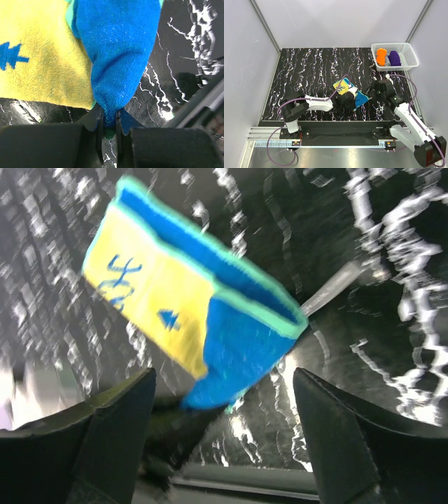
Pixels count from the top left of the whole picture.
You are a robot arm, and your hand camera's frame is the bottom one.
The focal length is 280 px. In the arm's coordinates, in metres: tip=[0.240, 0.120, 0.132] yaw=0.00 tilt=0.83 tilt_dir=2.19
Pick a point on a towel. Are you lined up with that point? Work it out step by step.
Towel: at (174, 301)
Spot straight below the gripper: (278, 344)
Error right in the picture ≈ -0.135 m
Error up in the picture ≈ 0.026 m
Picture right, in the arm's axes = (cos(yaw), sin(yaw)) = (cos(0.00), sin(0.00)) = (1.000, 0.000)
Picture up, in the arm's axes = (-sin(yaw), cos(yaw)) = (0.000, 1.000)
Move = error right × picture right + error up × picture up = -0.135 × (1.000, 0.000) + 0.026 × (0.000, 1.000) = (-0.135, 0.026) m
Goal = tip + move = (0.240, 0.120) + (-0.135, 0.026) = (0.105, 0.146) m
Length of the move = √((-0.135)² + 0.026²) = 0.137 m
Lined up (within 0.02 m)? 0.137 ≥ 0.02, so no
